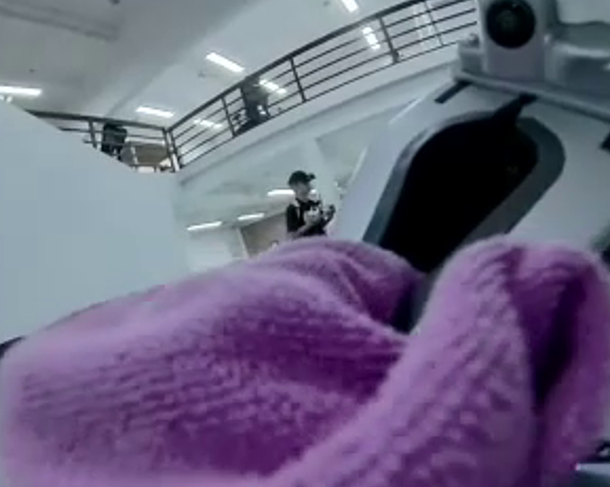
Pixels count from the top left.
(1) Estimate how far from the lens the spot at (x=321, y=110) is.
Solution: It's about 3.88 meters away.
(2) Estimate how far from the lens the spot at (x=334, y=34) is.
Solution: It's about 3.90 meters away.
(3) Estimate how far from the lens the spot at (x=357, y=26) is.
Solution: It's about 3.79 meters away.
